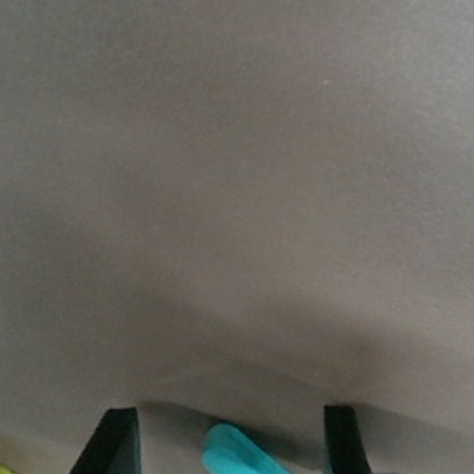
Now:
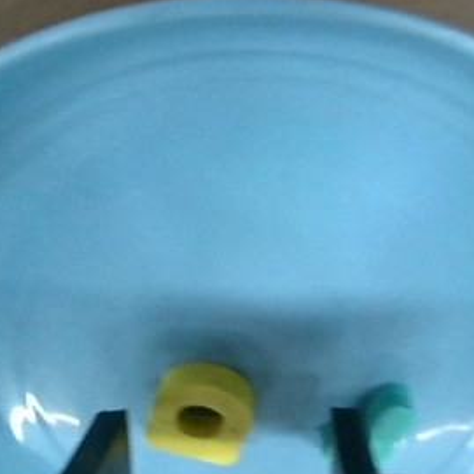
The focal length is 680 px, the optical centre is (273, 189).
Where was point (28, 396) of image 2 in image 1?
out of view
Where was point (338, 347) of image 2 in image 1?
out of view
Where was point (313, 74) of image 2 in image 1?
out of view
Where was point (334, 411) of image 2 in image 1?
on the gripper
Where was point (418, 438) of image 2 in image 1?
out of view
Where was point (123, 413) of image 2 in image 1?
on the gripper
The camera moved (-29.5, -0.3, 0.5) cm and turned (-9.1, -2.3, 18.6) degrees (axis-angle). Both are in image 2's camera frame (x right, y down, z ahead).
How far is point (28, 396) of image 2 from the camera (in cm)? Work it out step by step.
Match in image 1: out of view, so can't triangulate
Estimated depth ≈ 16.8 cm
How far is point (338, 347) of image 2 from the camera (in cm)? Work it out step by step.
Match in image 1: out of view, so can't triangulate
Estimated depth ≈ 16.2 cm
